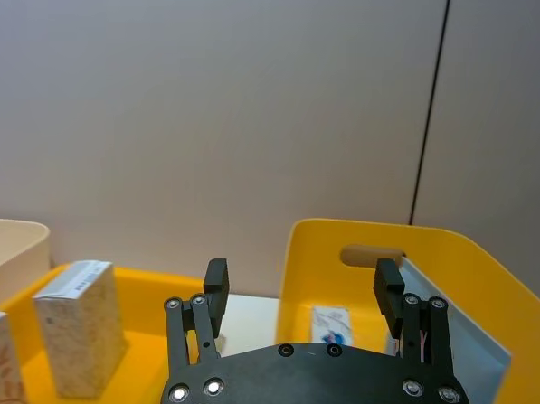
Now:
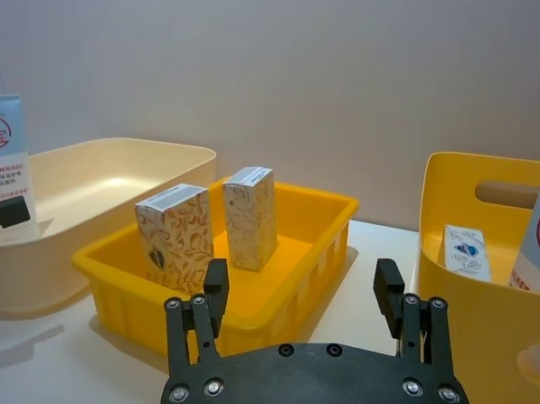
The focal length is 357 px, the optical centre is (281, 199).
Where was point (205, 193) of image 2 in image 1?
[4, 320]
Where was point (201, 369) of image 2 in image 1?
on the gripper
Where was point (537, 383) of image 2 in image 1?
out of view
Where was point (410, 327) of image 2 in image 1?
on the gripper
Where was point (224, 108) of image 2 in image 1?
[58, 174]
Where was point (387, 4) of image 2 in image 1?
[237, 69]
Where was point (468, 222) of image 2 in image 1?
[337, 288]
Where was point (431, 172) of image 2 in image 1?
[297, 242]
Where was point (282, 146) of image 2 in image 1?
[134, 218]
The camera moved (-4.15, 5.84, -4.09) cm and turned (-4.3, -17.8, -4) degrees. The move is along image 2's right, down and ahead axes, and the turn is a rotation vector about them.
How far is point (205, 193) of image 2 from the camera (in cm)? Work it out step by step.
In image 1: (4, 320)
Lens distortion: small
Without the rotation = (4, 320) rotated by (4.3, 17.8, 4) degrees = (149, 261)
Shift in y = 261 - 193 = 68 px
Pixels from centre = 261 - 199 = 62 px
Depth = (focal length · move down - pixels from centre · move ahead) / shift = (357 · 5.84 - 62 · (-4.09)) / 68 = (2084.88 - (-253.58)) / 68 = 2338.46 / 68 = 34.4 cm
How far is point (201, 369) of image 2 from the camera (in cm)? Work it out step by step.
In image 1: it moves with the camera, so can't triangulate
Depth ≈ 11.3 cm
